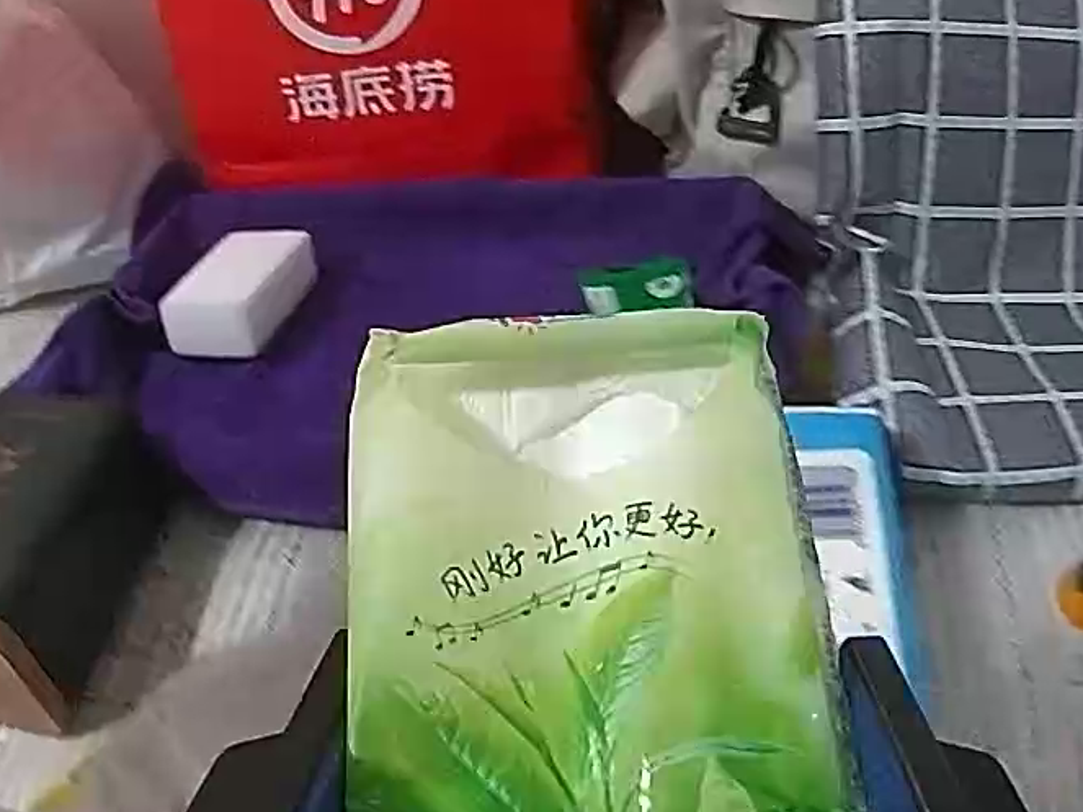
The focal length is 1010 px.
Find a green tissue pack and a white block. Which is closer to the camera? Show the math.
Green tissue pack: at (593, 716), depth ≈ 9.6 cm
White block: at (222, 311), depth ≈ 44.7 cm
Comparison: 9.6 < 44.7
Closer: green tissue pack
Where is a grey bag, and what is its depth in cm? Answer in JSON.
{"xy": [713, 74], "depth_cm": 50.5}
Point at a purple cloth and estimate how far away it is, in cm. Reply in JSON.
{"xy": [404, 252], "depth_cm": 52.8}
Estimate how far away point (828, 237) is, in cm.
44.5
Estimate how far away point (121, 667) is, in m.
0.341
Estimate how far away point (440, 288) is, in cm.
50.8
